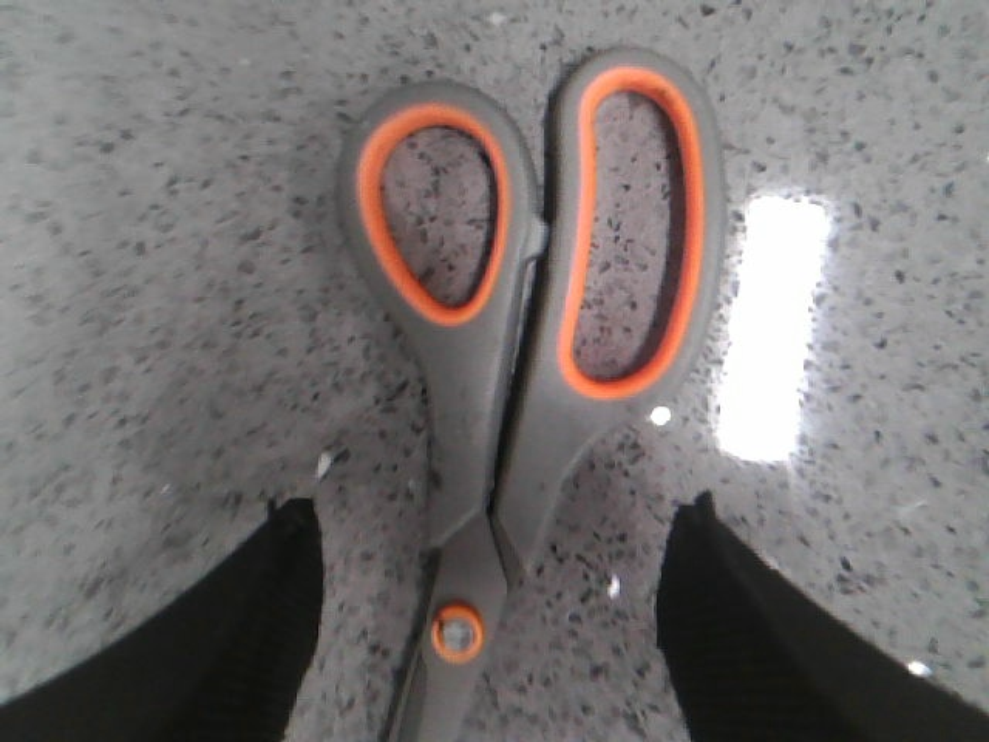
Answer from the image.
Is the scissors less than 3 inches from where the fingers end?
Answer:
Yes.
